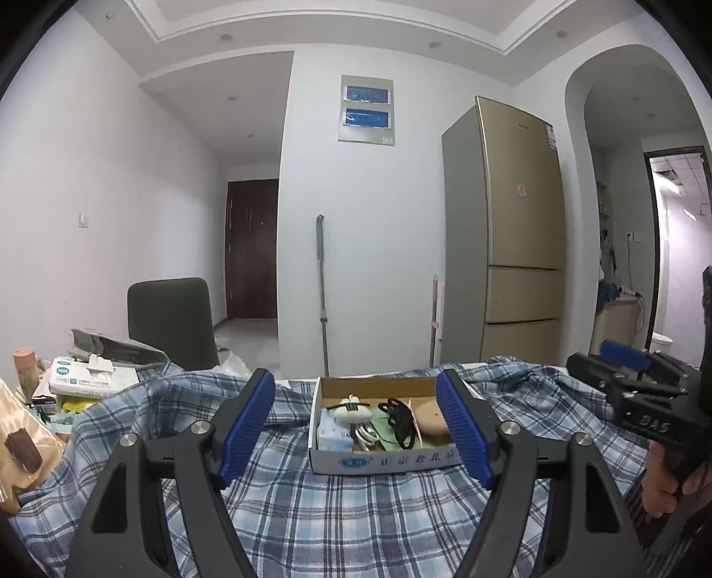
In the real scene, the blue plaid shirt at 312,498 and the cardboard box at 378,460 are separated by 8.3 cm, point to point.
The distance from the camera to the blue plaid shirt at 312,498 is 22.4 cm.
distance from the surface at 171,388 to the surface at 209,228 is roughly 357.9 cm
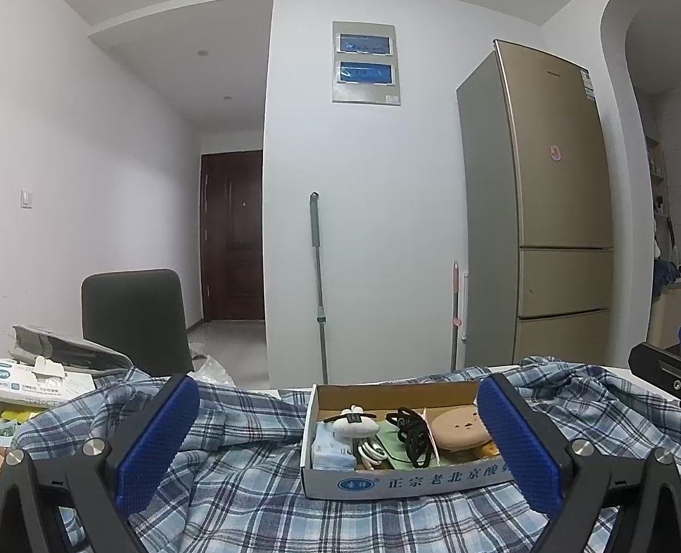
In the real scene, the plaid shirt at 286,537 and the cardboard box at 411,480 are separated by 11.9 cm, point to point.
The distance from the camera to the plaid shirt at 286,537 is 20.8 cm.
distance from the surface at 309,305 to the surface at 235,318 is roughly 288.5 cm
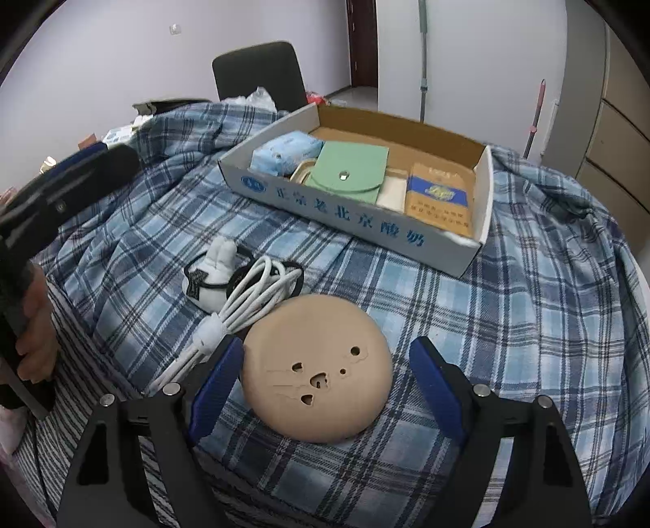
In the real scene, the blue plaid cloth at 508,325 and the surface at 446,79 are separated by 127.4 cm, point to point.
The distance from the camera to the white cardboard box at 349,211 is 17.3 cm.
distance from the round tan soft disc at 317,366 to the surface at 427,371 is roughly 5.4 cm
